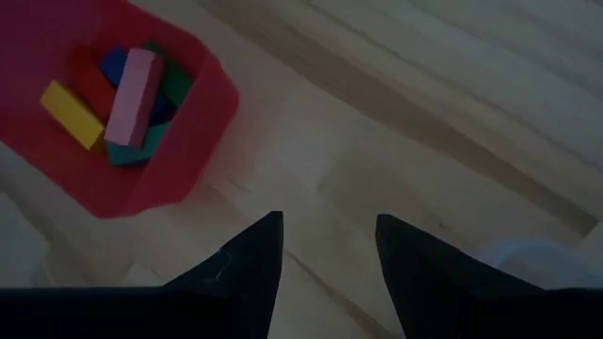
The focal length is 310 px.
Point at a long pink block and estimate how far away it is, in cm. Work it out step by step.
Location: (138, 84)
Opposite edges: (121, 144), (148, 51)
Span in pixels = √((148 - 121)² + (144 - 51)²) = 97 px
Actual span ≈ 7.4 cm
Depth = focal length × actual span / span in pixels = 310 × 7.4 / 97 = 23.6 cm
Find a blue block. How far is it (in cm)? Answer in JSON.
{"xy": [111, 65], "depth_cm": 25.6}
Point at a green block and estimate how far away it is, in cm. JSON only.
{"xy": [176, 81], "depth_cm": 24.1}
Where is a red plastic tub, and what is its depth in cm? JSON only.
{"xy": [44, 24], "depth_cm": 24.9}
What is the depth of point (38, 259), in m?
0.276
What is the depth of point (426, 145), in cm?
21.1
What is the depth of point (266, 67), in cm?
24.3
